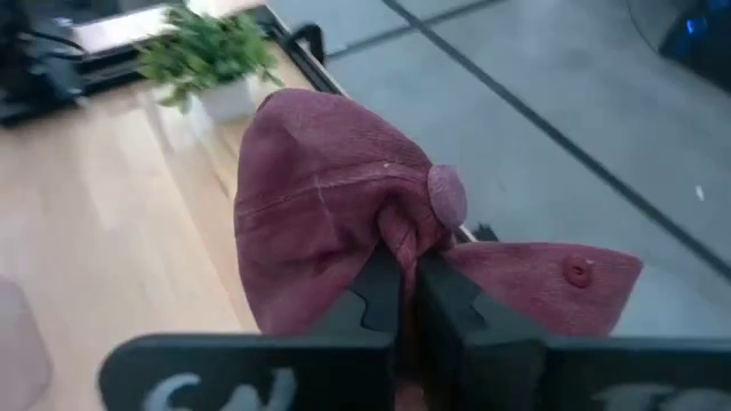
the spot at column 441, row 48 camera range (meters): 2.07
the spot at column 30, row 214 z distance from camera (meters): 0.43
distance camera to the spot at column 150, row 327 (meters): 0.37
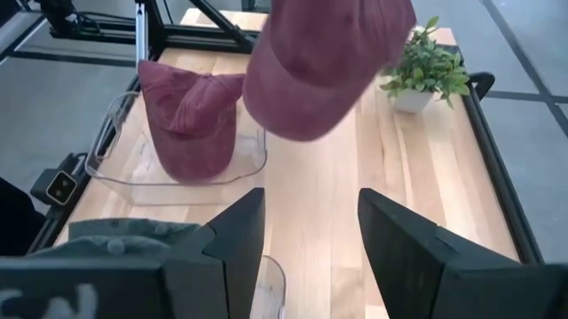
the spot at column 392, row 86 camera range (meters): 0.53
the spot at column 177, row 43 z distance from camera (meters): 0.71
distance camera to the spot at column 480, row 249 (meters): 0.06
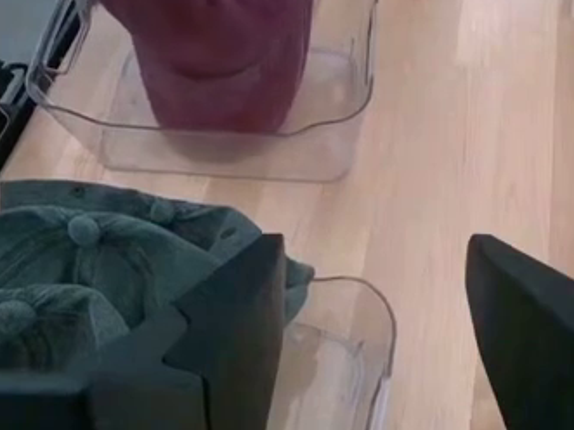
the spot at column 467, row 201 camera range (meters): 0.46
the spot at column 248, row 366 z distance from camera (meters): 0.08
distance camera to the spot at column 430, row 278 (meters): 0.43
